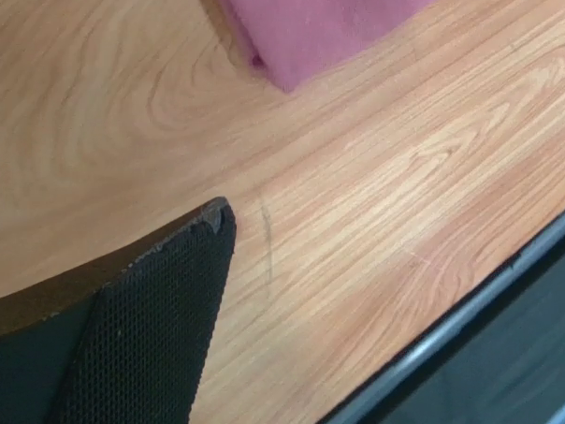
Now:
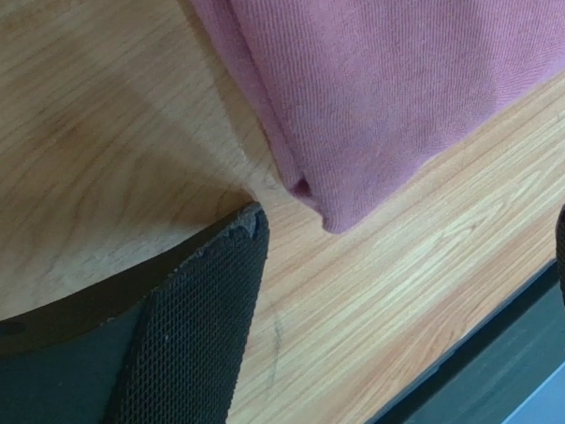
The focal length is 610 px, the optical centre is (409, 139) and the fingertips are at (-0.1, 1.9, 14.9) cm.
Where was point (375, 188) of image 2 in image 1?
[311, 54]
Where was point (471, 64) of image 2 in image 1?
out of view
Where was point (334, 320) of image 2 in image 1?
[322, 222]
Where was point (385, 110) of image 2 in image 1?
out of view
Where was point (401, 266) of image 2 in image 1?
[381, 177]
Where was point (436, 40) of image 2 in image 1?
out of view
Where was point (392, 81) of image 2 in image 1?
out of view
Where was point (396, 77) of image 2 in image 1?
out of view
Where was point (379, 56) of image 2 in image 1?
out of view
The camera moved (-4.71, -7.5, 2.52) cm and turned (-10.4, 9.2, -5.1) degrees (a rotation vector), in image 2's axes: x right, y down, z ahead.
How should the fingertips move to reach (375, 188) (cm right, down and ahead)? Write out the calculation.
In image 1: (311, 54)
Lens distortion: small
Corrected for the turn = (311, 54) rotated by (10.4, -9.2, 5.1) degrees = (214, -83)
Shift in y = -83 - 188 = -271 px
Pixels from centre = -83 - 139 = -222 px
Depth = (focal length · move down - pixels from centre · move ahead) / shift = (610 · (-7.5) - (-222) · 2.52) / (-271) = (-4575 - (-559.44)) / (-271) = -4015.56 / (-271) = 14.8 cm
Right of the camera = (x - centre x) · depth / focal length = (375 - 409) · 14.8 / 610 = -0.8 cm
Down from the camera = (y - centre y) · depth / focal length = (188 - 139) · 14.8 / 610 = 1.2 cm
From the fingertips = (right, down, depth) - fingertips = (-0.8, 1.2, 14.8) - (-0.1, 1.9, 14.9) = (-0.7, -0.7, -0.1) cm
Would closing now pinch that exact spot? yes
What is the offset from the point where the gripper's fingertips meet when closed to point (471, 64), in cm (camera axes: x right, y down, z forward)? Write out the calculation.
In image 1: out of view, so can't triangulate
Estimated depth ≈ 15.5 cm
Right of the camera = (x - centre x) · depth / focal length = (471 - 409) · 15.5 / 610 = 1.6 cm
Down from the camera = (y - centre y) · depth / focal length = (64 - 139) · 15.5 / 610 = -1.9 cm
From the fingertips = (right, down, depth) - fingertips = (1.6, -1.9, 15.5) - (-0.1, 1.9, 14.9) = (1.7, -3.8, 0.6) cm
Would closing now pinch that exact spot? no
